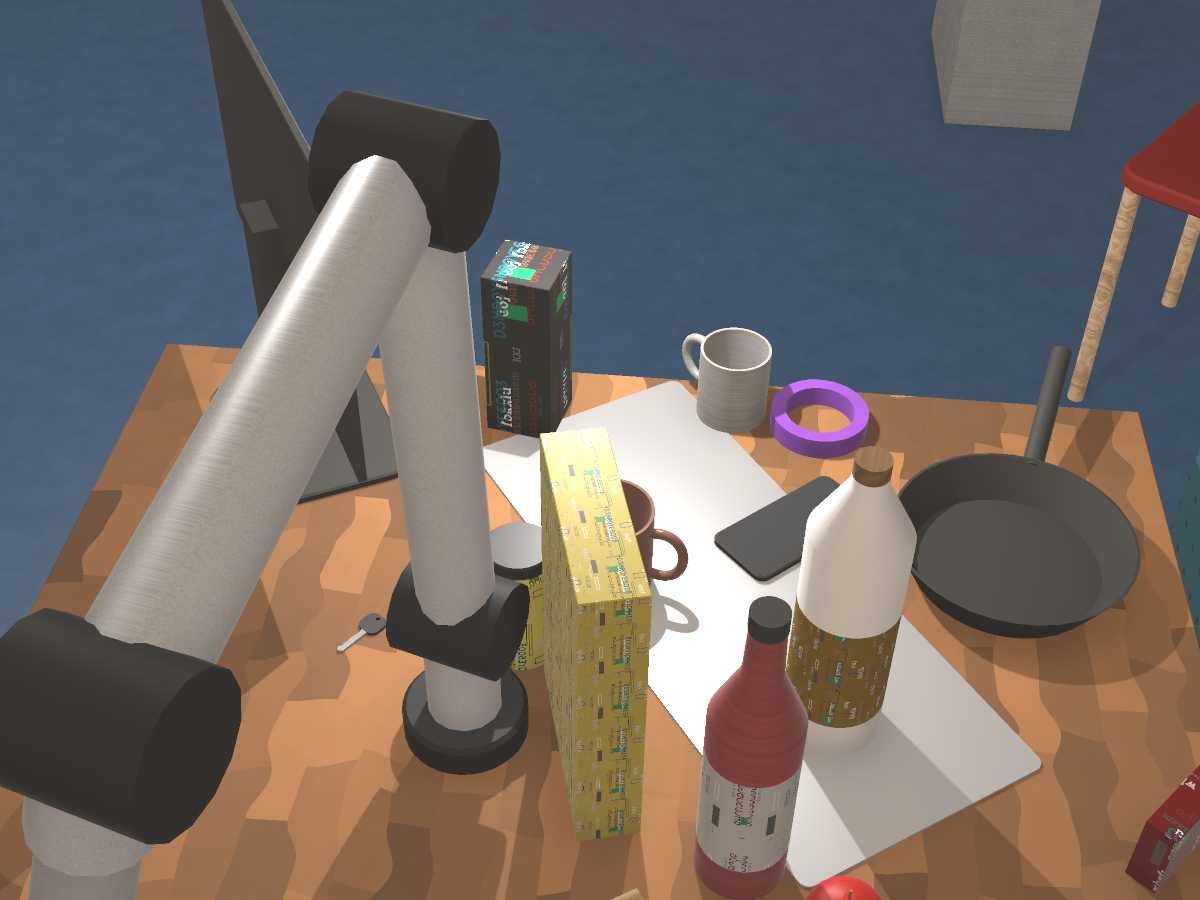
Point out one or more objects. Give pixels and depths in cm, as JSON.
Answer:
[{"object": "key", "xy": [367, 627], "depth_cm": 144.8}, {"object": "bottle", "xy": [751, 764], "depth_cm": 111.6}]

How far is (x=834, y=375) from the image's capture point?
2757 mm

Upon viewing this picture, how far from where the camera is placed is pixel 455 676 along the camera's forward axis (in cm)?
127.1

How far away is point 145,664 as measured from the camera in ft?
2.24

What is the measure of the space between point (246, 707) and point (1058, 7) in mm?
2550

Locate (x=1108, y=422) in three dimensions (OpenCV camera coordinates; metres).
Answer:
(0.564, -0.031, 1.694)

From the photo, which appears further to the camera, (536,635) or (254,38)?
(254,38)

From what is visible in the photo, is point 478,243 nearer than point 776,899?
No

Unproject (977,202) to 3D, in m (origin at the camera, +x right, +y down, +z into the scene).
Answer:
(0.791, -0.519, 3.201)

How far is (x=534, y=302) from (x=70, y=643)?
0.90m

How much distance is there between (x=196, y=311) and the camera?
9.443 ft

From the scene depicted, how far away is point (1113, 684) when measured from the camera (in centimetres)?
141.1

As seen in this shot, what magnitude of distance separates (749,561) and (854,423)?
23.5 centimetres

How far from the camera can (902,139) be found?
11.133 feet

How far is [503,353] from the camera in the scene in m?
1.59

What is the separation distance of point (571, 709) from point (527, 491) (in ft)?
1.40

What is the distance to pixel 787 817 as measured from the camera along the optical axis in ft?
3.87

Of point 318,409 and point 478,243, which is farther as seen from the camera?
point 478,243
